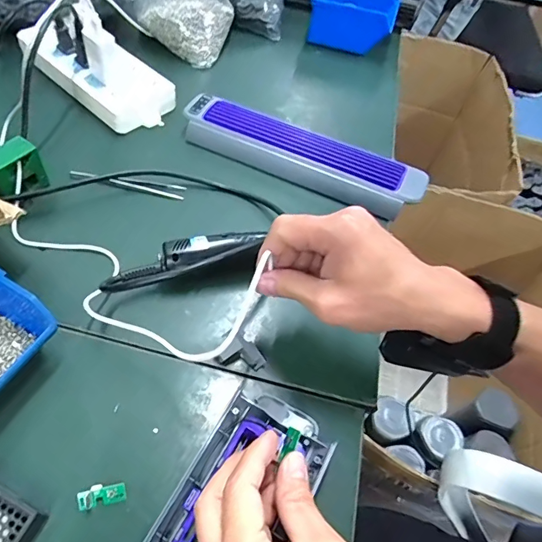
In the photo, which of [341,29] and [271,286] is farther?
[341,29]

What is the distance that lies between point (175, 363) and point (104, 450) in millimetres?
89

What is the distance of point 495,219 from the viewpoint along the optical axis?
0.887m

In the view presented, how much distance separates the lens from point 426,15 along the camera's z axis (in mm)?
1295

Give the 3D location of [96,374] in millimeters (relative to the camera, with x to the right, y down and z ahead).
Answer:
(-151, 89, 357)

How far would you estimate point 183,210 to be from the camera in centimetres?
47.9

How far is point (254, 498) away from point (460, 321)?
17.8cm

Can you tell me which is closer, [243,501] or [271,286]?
[243,501]

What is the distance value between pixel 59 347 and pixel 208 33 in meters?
0.511

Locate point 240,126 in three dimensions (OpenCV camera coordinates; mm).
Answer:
(-39, -177, 546)

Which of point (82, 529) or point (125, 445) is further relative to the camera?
point (125, 445)

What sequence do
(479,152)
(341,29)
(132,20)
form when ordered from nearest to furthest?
(132,20) < (341,29) < (479,152)

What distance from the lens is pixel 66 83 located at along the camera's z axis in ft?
1.837

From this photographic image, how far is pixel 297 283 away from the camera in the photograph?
32.3 cm

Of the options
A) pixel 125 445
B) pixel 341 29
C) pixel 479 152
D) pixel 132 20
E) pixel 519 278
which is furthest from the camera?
pixel 479 152

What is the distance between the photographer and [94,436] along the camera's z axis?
0.327 m

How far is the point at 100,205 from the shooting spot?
1.534 feet

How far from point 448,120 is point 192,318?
1.311 meters

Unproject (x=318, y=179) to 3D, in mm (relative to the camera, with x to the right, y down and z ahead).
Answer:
(53, -105, 519)

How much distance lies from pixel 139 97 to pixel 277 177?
197mm

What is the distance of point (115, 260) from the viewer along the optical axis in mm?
425

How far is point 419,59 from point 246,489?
1.375 meters

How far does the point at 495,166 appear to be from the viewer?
126.8 cm
